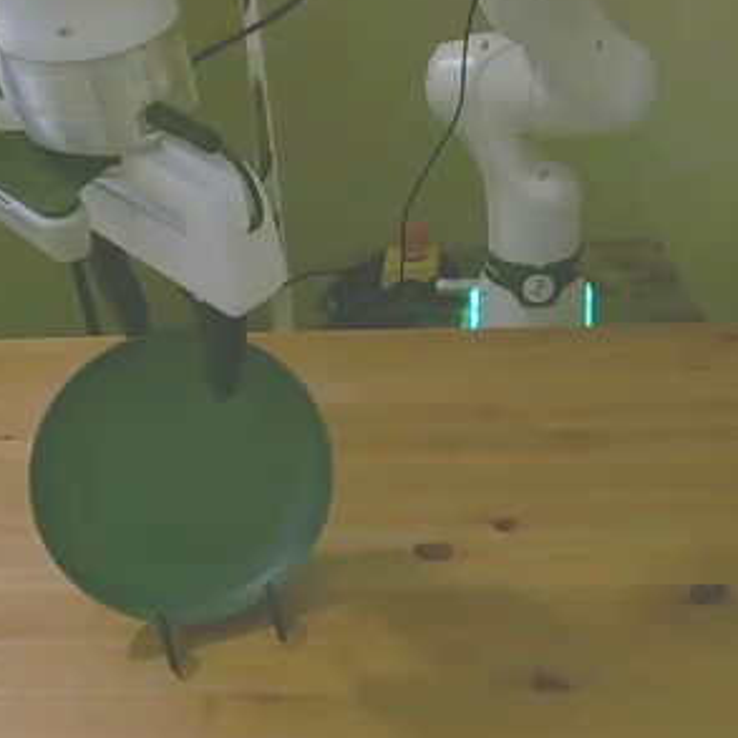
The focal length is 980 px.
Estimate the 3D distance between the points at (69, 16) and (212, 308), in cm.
16.4
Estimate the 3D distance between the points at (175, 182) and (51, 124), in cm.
6.3
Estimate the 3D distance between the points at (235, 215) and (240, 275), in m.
0.031
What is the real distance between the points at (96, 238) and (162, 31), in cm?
16.1
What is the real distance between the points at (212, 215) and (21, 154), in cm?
17.9
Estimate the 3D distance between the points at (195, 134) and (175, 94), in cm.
3.5
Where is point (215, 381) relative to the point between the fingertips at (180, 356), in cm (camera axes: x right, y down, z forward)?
3.0, 1.7, -4.2
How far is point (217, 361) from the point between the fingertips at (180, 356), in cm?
6.3
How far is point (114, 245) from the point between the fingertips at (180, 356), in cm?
7.9
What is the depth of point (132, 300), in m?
0.619
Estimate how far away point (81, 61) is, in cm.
43.2
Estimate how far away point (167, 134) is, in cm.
46.2
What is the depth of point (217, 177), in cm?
45.0
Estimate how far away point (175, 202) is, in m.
0.463
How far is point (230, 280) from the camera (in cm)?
47.2
